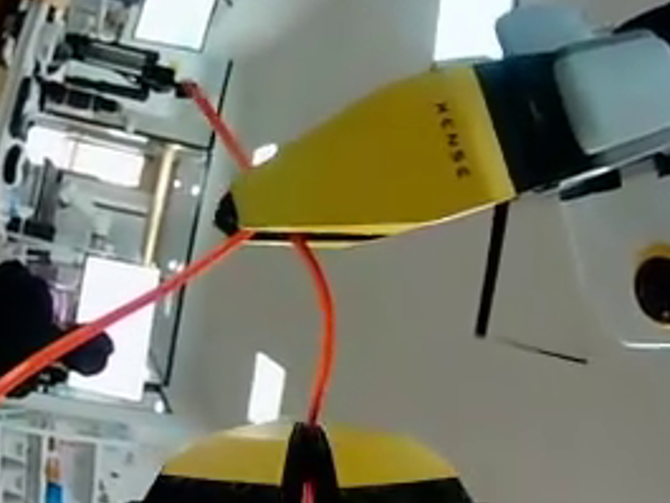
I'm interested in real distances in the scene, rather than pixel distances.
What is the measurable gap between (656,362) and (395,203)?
1.636 meters

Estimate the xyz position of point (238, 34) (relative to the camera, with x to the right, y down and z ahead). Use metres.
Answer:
(-1.036, -2.343, 5.369)

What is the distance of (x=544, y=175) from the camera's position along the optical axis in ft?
0.318

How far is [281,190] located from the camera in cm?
9.2

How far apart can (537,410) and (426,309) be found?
0.843 meters

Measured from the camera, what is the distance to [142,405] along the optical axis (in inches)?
210.80

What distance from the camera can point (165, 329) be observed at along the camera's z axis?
6.179 m

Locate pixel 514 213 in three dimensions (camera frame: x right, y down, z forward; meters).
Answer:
(0.722, -0.141, 2.059)

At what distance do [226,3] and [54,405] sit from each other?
4185 mm

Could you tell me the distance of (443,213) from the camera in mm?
92

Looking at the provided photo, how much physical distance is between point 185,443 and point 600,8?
190.95 inches

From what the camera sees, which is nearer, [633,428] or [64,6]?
[633,428]

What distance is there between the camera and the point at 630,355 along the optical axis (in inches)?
57.51

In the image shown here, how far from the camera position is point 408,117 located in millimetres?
91

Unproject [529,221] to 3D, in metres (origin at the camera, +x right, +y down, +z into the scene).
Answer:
(0.757, -0.105, 1.977)

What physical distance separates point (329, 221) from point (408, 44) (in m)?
3.204

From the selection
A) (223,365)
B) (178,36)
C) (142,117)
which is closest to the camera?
(178,36)

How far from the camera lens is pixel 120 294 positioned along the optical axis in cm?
221.6

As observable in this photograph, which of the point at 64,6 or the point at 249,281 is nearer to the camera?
the point at 64,6

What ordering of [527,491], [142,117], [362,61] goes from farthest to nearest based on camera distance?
[142,117]
[362,61]
[527,491]

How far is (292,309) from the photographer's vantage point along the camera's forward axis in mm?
3860

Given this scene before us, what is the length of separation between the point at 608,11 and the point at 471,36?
87.8cm

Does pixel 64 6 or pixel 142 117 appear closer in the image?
pixel 64 6
